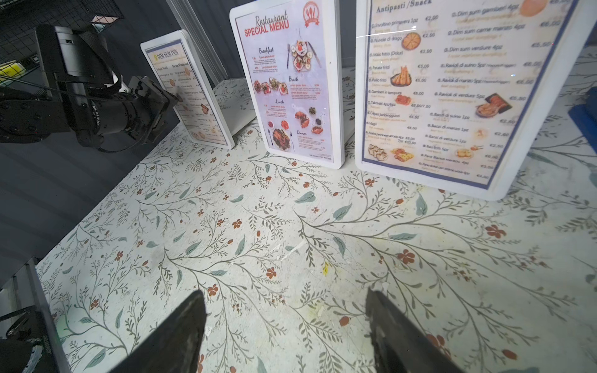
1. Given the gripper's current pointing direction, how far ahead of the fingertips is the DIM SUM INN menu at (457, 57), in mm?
159
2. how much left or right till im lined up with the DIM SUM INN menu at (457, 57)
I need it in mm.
right: 153
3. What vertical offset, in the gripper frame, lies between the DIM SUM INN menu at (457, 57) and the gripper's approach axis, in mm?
up: 98
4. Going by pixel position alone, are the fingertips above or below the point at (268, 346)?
above
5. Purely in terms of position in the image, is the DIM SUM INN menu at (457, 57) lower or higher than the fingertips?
higher
